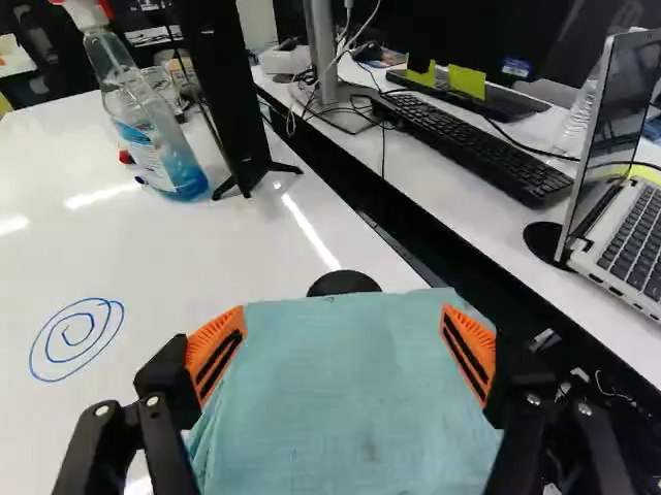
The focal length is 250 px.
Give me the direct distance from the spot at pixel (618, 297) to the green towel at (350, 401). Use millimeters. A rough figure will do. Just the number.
323
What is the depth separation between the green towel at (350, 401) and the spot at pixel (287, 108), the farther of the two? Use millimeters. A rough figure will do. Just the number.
419
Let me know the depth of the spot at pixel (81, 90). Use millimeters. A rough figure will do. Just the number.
1019
